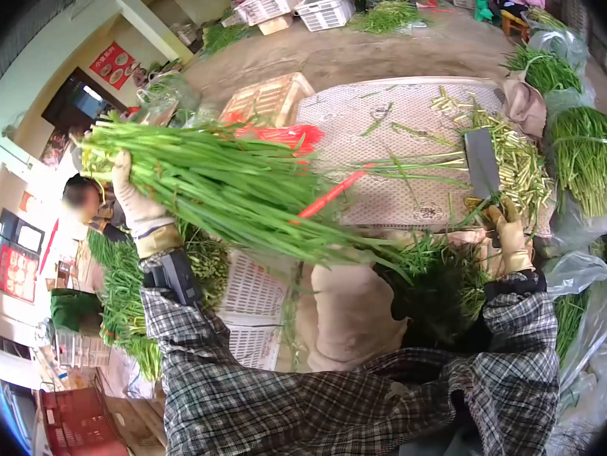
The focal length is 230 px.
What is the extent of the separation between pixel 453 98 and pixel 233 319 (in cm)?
92.9

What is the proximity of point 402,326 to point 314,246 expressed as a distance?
32.8 centimetres

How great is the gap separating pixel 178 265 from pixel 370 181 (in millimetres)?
430

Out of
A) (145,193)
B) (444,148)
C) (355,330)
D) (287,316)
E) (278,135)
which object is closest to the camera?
(145,193)

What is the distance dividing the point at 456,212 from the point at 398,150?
0.204 m

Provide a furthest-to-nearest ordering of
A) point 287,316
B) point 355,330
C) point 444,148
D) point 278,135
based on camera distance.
point 287,316 → point 278,135 → point 444,148 → point 355,330

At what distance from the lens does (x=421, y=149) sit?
1.590 feet

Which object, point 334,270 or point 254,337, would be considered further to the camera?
point 254,337

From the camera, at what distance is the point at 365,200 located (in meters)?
0.504

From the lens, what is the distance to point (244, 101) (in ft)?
2.952

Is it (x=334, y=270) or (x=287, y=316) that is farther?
(x=287, y=316)

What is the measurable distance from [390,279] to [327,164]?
0.413m

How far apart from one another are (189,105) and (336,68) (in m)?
1.349

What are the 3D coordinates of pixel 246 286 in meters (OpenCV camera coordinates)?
(-0.175, 0.180, 0.690)

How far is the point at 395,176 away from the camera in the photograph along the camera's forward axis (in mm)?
486

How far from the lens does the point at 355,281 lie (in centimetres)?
42.9

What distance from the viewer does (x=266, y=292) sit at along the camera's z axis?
78.0 centimetres

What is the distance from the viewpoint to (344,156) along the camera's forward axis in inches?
22.37

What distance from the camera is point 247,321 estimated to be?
69.7cm

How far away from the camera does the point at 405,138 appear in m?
0.516

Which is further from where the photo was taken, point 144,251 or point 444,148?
point 444,148

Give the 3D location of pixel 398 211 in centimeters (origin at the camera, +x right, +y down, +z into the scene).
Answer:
(20.0, -3.6, 46.2)

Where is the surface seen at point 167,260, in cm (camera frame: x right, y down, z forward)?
(-17.0, 4.0, 25.4)
